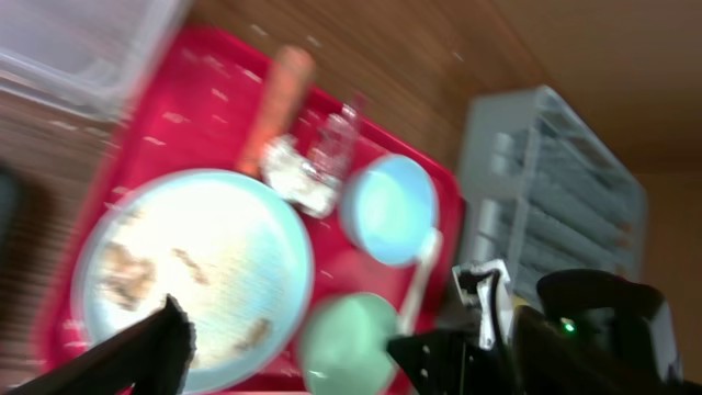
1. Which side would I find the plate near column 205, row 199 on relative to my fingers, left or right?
Pretty sure it's left.
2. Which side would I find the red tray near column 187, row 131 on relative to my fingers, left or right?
Pretty sure it's left.
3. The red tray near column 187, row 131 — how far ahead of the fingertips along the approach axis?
Close to 222 mm.
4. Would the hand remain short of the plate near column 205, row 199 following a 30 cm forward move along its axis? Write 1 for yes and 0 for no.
0
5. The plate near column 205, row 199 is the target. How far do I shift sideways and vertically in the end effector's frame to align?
Go 124 mm to the left and 62 mm down.
